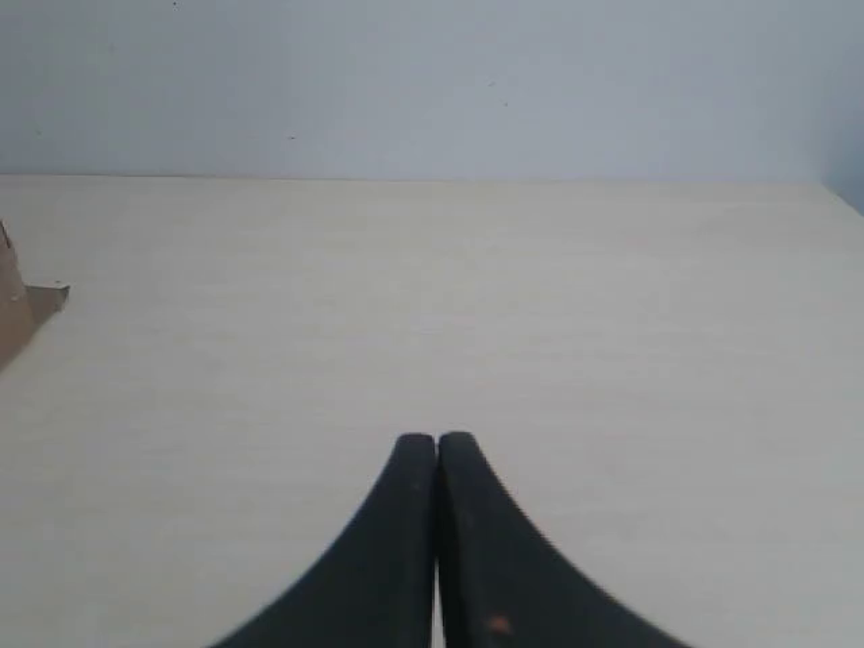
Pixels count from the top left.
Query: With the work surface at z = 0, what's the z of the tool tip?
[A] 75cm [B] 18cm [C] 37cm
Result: [B] 18cm
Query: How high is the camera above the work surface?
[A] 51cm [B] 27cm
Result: [B] 27cm
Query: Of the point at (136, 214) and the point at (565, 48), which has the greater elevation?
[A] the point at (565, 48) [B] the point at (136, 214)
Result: [A] the point at (565, 48)
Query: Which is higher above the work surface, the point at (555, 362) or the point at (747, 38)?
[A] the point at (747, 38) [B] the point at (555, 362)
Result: [A] the point at (747, 38)
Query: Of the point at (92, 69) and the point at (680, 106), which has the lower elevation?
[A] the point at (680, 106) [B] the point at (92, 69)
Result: [A] the point at (680, 106)
